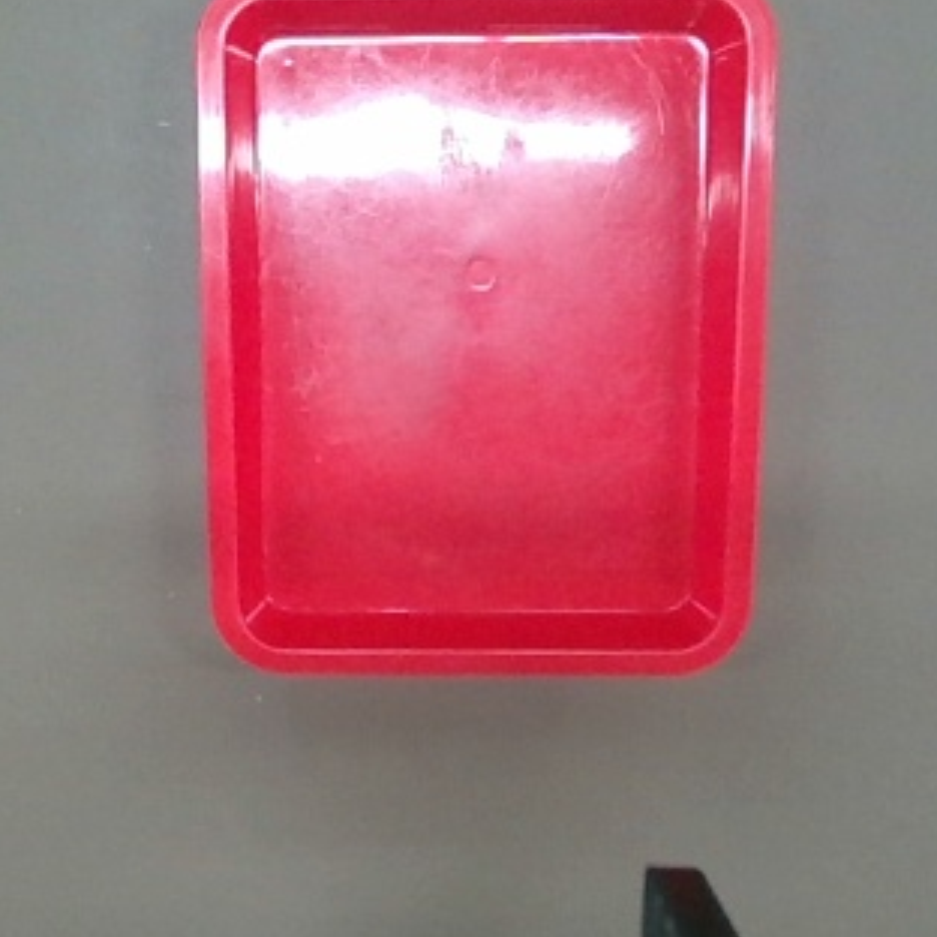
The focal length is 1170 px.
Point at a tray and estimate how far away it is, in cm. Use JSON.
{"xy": [485, 178], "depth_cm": 56.1}
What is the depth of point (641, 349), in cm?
57.2
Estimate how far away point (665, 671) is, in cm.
56.9
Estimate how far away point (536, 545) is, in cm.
58.9
